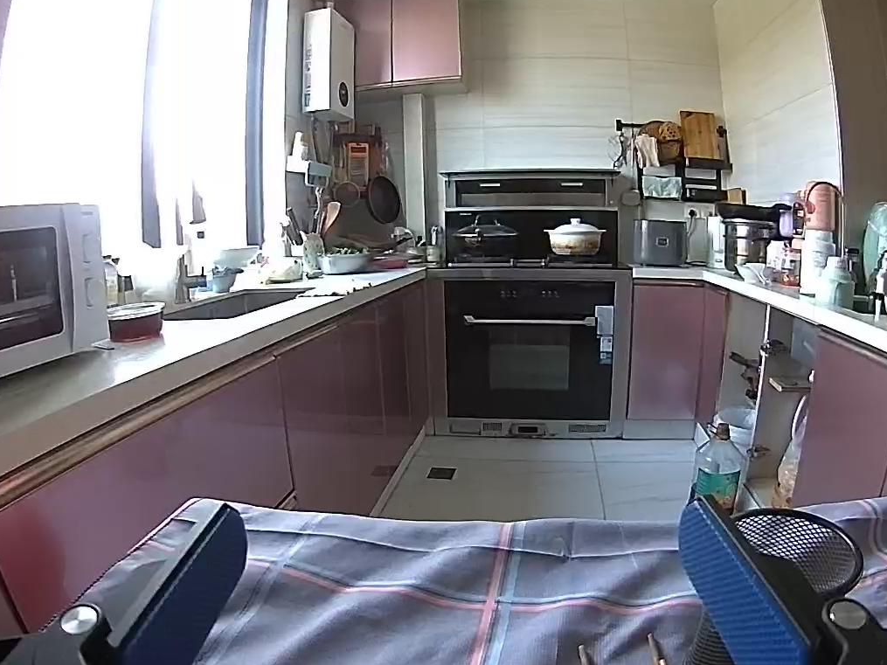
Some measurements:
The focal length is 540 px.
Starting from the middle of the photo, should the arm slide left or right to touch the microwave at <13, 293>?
Left.

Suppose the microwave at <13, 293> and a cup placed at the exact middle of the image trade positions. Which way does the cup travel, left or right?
Left.

